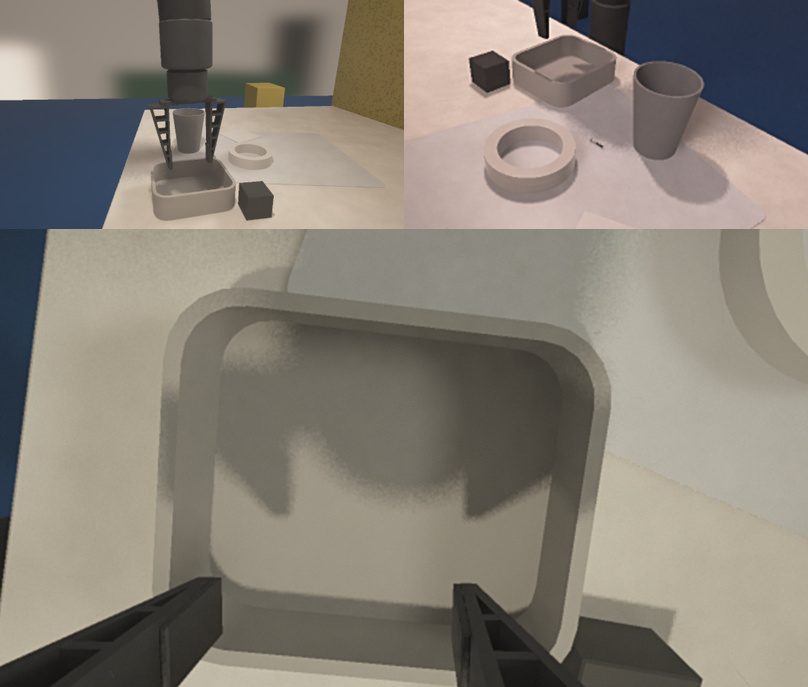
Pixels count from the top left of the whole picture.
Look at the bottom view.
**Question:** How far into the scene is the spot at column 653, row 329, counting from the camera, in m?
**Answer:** Roughly 0.207 meters from the viewpoint.

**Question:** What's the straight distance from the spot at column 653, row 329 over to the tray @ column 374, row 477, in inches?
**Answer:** Approximately 4.7 inches.

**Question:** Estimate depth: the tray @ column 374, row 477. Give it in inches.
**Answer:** Roughly 8.3 inches.

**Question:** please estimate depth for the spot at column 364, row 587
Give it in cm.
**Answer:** It's roughly 21.7 centimeters from the lens.

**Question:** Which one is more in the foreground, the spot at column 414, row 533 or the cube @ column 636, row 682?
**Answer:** The cube @ column 636, row 682 is nearer the lens.

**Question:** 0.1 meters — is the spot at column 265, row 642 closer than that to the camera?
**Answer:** no

